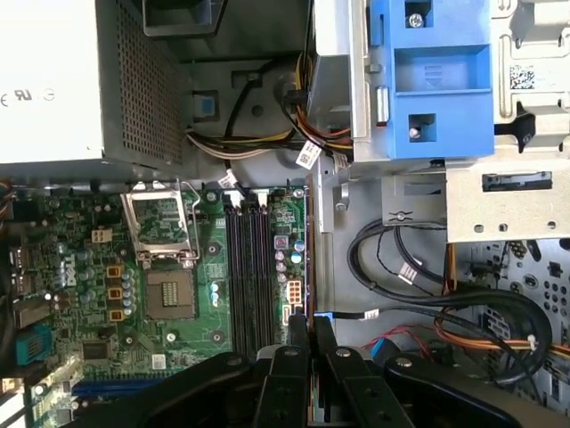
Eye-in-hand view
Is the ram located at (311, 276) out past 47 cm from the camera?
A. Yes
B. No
B. No
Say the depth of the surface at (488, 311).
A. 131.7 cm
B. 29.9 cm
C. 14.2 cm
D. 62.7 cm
B. 29.9 cm
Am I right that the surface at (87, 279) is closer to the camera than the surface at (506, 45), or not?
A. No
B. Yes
A. No
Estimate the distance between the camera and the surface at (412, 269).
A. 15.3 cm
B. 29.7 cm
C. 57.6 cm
B. 29.7 cm
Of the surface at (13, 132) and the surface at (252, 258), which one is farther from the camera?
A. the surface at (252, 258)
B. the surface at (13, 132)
A. the surface at (252, 258)
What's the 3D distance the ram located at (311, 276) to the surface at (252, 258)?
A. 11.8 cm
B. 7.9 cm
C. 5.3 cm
C. 5.3 cm
